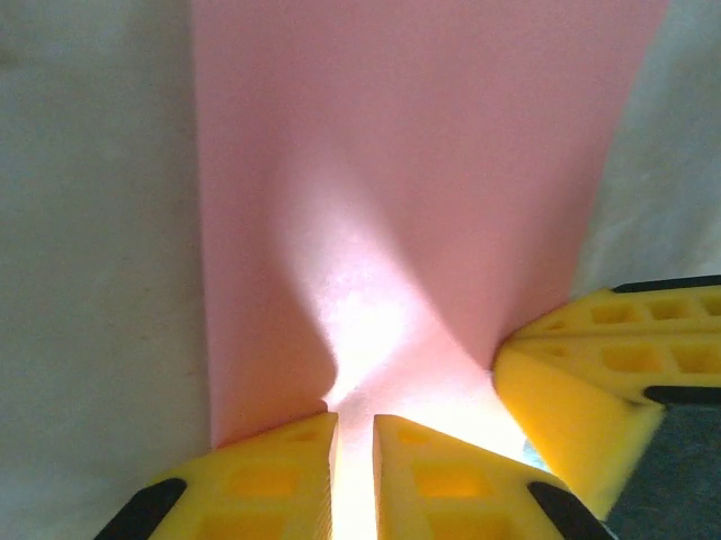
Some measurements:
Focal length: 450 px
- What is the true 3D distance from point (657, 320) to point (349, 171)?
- About 8.4 centimetres
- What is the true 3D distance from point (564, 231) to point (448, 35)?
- About 6.1 centimetres
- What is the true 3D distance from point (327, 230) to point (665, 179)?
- About 10.8 centimetres
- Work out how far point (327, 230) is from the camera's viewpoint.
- About 7.3 centimetres
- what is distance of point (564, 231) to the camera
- About 10.9 centimetres
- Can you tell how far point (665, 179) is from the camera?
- About 12.4 centimetres
